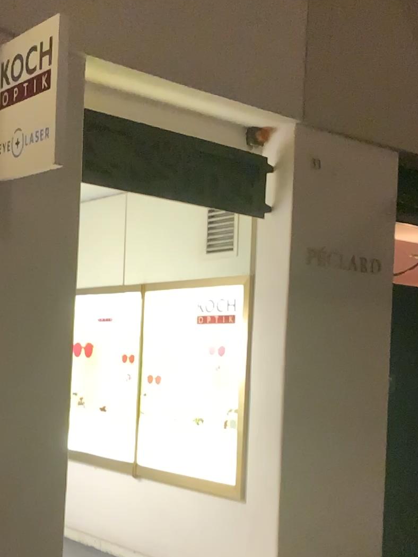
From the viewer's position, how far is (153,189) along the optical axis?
485 cm

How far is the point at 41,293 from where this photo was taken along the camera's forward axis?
4.15 meters

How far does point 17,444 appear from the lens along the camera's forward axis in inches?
159

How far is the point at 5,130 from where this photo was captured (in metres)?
3.67

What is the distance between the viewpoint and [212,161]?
502 centimetres

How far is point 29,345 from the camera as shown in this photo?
410cm

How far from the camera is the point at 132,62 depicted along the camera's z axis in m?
4.50
